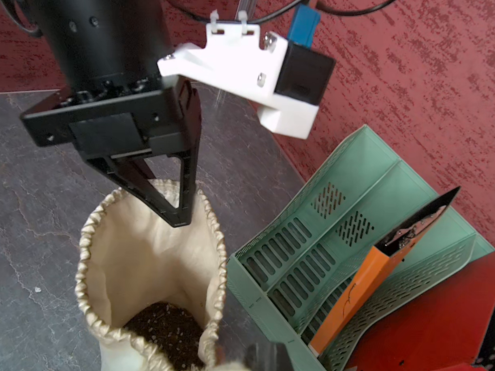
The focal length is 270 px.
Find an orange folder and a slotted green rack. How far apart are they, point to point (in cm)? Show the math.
Orange folder: pixel (393, 247), depth ≈ 29.2 cm
Slotted green rack: pixel (347, 185), depth ≈ 55.3 cm
Difference across the image ≈ 8.6 cm
Depth difference = 55.3 - 29.2 = 26.1 cm
Total distance = √(difference across the image² + depth difference²) = √(8.6² + 26.1²) = 27.5 cm
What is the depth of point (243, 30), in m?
0.147
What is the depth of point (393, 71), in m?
0.523
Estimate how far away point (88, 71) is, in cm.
12.6
